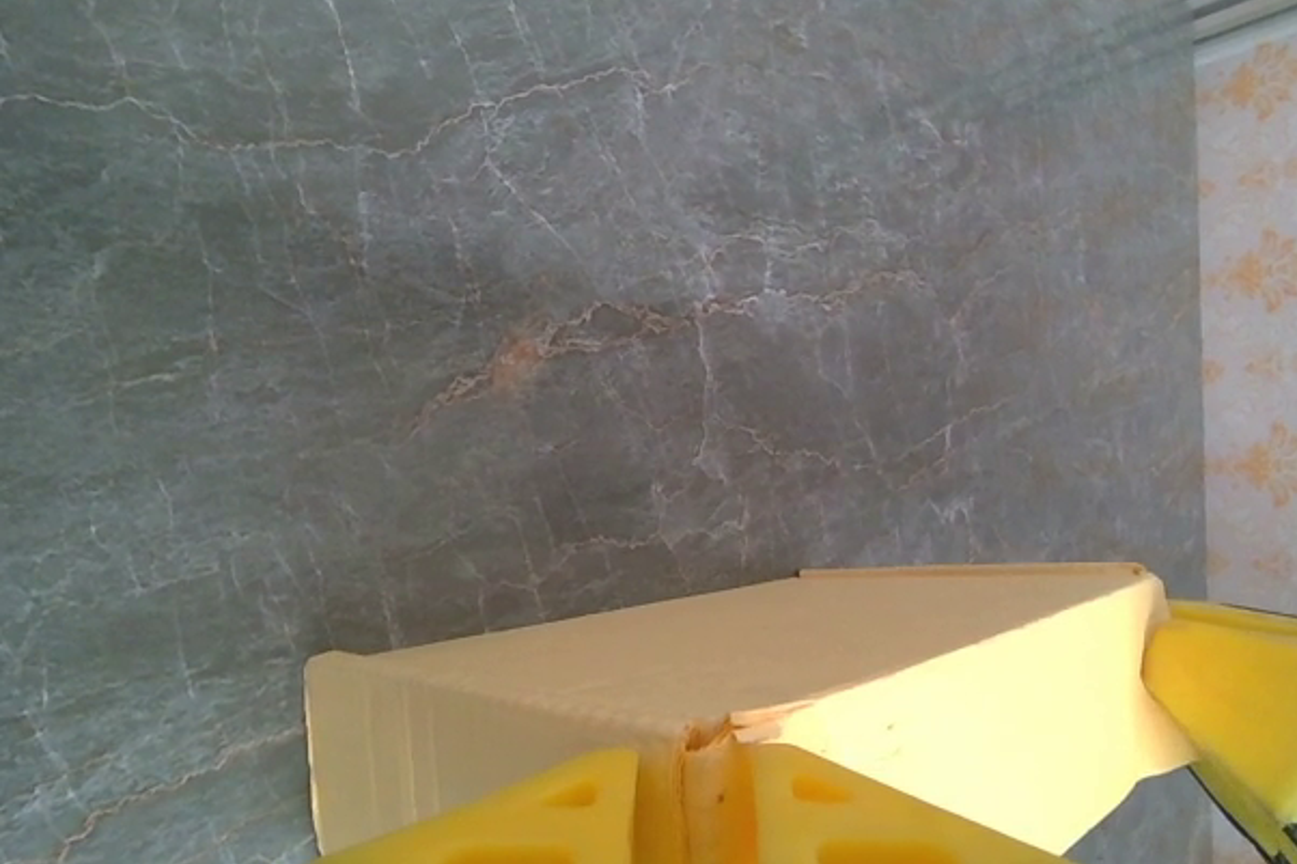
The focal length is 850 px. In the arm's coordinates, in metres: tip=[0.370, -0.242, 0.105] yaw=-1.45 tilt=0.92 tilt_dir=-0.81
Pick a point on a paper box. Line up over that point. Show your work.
Paper box: at (979, 690)
Spot straight below the gripper: (528, 743)
Error right in the picture ≈ 0.061 m
Error up in the picture ≈ 0.003 m
Picture right, in the arm's axes = (cos(yaw), sin(yaw)) = (cos(-1.45), sin(-1.45)) = (0.121, -0.993)
Picture up, in the arm's axes = (-sin(yaw), cos(yaw)) = (0.993, 0.121)
Move = error right · picture right + error up · picture up = 0.061 · (0.121, -0.993) + 0.003 · (0.993, 0.121) = (0.010, -0.060) m
New position = tip + move = (0.370, -0.242) + (0.010, -0.060) = (0.380, -0.302) m
Length of the move = √(0.010² + (-0.060)²) = 0.061 m
Lined up already (within 0.02 m)? 0.061 ≥ 0.02, so no
